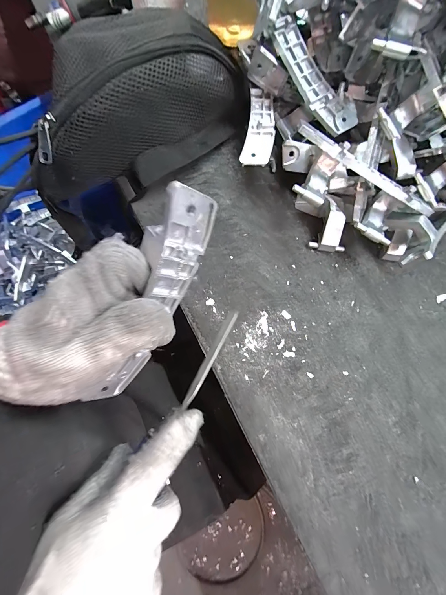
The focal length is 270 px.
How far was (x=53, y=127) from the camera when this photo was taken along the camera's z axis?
25.0 centimetres

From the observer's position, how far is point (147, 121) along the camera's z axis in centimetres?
28.3

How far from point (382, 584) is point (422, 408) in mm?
160

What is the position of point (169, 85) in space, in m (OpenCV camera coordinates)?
(-0.054, -0.211, 0.271)

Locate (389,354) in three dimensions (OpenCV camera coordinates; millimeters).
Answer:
(175, 60, 286)

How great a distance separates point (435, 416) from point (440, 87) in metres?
0.303

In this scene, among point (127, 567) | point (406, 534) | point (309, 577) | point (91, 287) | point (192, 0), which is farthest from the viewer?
point (309, 577)

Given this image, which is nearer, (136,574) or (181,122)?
(136,574)

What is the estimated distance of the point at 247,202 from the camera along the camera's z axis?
321 mm

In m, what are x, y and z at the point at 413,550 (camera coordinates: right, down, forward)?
(0.176, 0.233, 0.251)

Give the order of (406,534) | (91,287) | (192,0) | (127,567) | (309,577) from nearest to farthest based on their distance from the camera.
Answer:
1. (91,287)
2. (127,567)
3. (406,534)
4. (192,0)
5. (309,577)

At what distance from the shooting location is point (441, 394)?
0.920 feet

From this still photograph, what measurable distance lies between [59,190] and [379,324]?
0.385 metres

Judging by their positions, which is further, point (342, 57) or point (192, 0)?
point (192, 0)

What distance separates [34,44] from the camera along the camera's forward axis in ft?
2.198

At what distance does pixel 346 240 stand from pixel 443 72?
153 mm

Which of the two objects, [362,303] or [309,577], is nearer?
[362,303]

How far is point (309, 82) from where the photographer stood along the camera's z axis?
0.855ft

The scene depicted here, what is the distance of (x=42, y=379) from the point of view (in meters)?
0.156

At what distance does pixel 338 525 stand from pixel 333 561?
0.029 m

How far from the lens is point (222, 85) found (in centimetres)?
30.2

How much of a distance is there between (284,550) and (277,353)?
3.283ft

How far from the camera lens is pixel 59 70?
0.830ft
